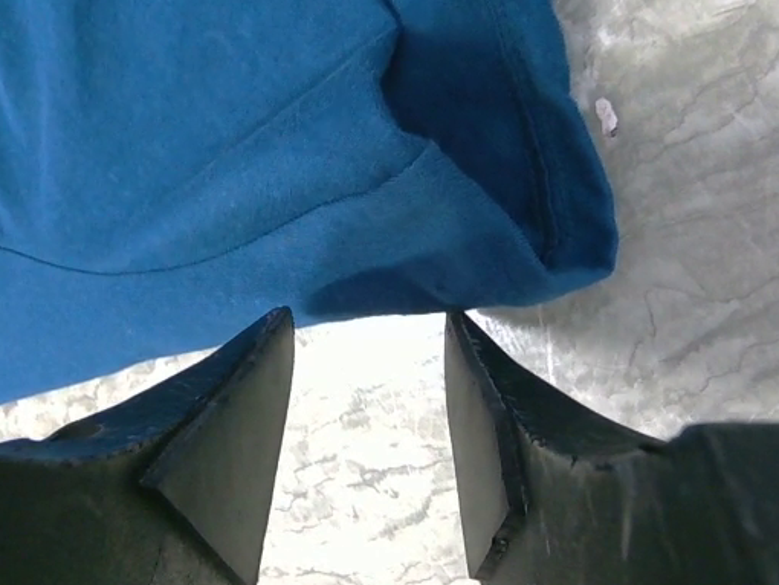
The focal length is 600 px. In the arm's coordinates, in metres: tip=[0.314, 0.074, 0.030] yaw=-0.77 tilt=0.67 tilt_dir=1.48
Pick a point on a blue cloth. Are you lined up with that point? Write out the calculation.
Blue cloth: at (190, 109)
Spot straight below the gripper: (394, 300)
Error right in the image: about -0.061 m
Error up in the image: about 0.048 m
Image right, in the arm's axes = (cos(yaw), sin(yaw)) = (cos(-0.77), sin(-0.77)) = (0.718, -0.696)
Image up, in the arm's axes = (-sin(yaw), cos(yaw)) = (0.696, 0.718)
Move = error right * image right + error up * image up = -0.061 * (0.718, -0.696) + 0.048 * (0.696, 0.718) = (-0.010, 0.077) m
Target = tip + move = (0.314, 0.074) + (-0.010, 0.077) = (0.304, 0.151) m
Distance to move = sqrt((-0.010)^2 + 0.077^2) = 0.078 m
Lined up (within 0.02 m)? 0.078 >= 0.02, so no
